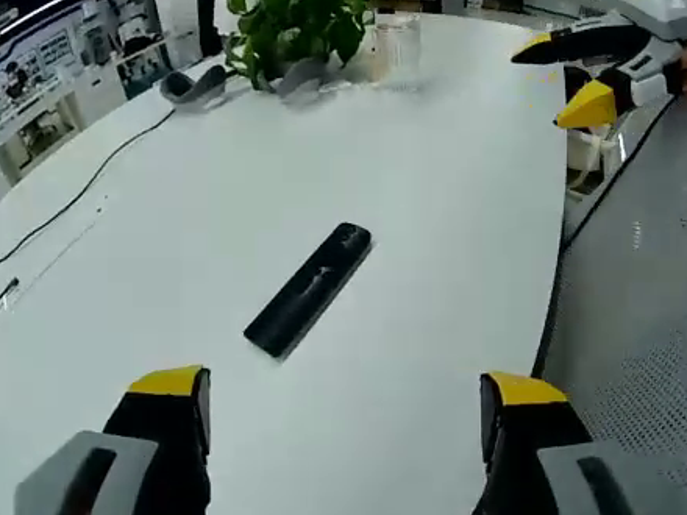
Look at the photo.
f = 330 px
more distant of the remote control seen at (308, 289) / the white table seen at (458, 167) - The white table
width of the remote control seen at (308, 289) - 4.3 centimeters
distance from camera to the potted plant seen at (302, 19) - 56.9 centimeters
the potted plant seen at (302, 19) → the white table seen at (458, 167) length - 43.4 centimeters
